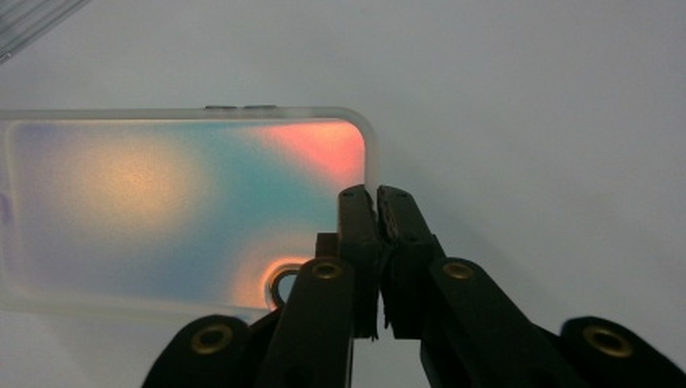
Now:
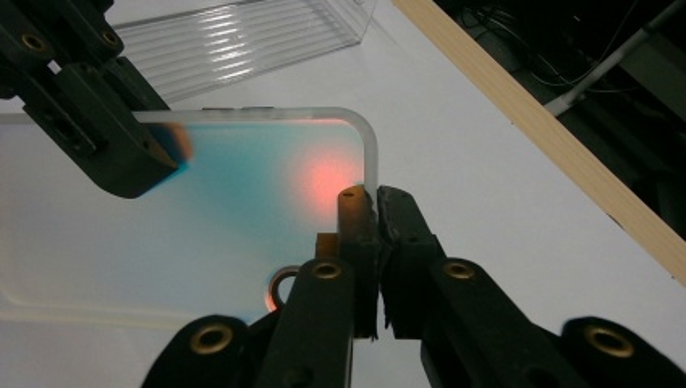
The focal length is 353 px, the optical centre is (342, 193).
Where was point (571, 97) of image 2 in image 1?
out of view
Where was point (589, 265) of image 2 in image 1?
[669, 89]
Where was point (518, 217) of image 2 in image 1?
[545, 47]
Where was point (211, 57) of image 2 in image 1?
out of view
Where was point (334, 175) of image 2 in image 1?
moved
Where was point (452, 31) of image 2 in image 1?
out of view
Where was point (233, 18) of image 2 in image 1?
out of view
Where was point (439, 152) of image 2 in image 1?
out of view
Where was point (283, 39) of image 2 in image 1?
out of view
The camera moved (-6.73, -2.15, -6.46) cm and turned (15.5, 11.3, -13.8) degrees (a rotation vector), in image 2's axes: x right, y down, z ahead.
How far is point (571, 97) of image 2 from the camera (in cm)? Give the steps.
Match in image 1: out of view, so can't triangulate
Depth by eye ≈ 141.6 cm
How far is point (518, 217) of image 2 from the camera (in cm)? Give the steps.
Match in image 1: (545, 47)
Lens distortion: small
Corrected for the turn = (545, 47) rotated by (-15.5, -11.3, 13.8) degrees = (467, 194)
Disparity in x = 467 - 518 = -51 px
Pixels from centre = 467 - 342 = 125 px
Depth = (focal length * move right - pixels from centre * move ahead) / disparity = (353 * (-6.73) - 125 * (-6.46)) / (-51) = (-2375.69 - (-807.5)) / (-51) = -1568.19 / (-51) = 30.7 cm
